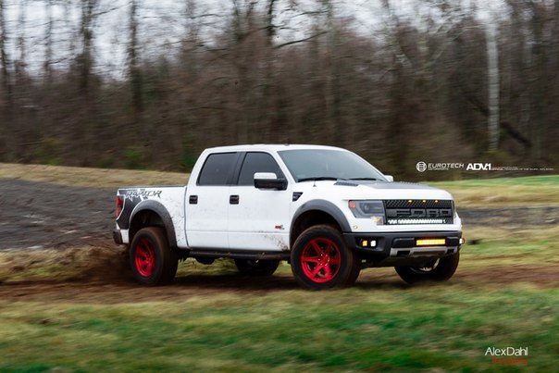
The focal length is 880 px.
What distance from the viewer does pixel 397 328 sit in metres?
7.45

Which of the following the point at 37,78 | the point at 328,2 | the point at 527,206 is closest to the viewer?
the point at 527,206

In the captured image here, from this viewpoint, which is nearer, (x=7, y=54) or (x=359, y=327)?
(x=359, y=327)

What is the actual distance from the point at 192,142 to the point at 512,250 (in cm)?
2579

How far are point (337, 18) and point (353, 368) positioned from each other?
104 feet

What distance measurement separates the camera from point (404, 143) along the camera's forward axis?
36.2 meters

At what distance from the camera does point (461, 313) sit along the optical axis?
26.6 ft

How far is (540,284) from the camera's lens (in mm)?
10328

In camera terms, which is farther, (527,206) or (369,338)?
(527,206)

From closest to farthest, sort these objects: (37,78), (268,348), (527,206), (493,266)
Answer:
(268,348)
(493,266)
(527,206)
(37,78)

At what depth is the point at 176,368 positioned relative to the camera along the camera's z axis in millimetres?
6250

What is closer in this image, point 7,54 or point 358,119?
point 358,119

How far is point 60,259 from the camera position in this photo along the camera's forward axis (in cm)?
1428

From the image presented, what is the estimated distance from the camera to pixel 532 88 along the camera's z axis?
4791 centimetres

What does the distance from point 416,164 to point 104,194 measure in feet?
47.6

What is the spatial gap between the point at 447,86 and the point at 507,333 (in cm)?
4156

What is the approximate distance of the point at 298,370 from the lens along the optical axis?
6.16m

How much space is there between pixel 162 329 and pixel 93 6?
35.6 meters

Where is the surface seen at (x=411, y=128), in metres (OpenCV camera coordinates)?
(5.48, -2.42, 36.59)

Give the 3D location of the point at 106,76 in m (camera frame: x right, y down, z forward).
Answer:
(-8.34, -5.32, 42.53)

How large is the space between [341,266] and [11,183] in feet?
65.0

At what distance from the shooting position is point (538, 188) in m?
24.5

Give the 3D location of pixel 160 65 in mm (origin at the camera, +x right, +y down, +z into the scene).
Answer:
(-5499, -5606, 40688)
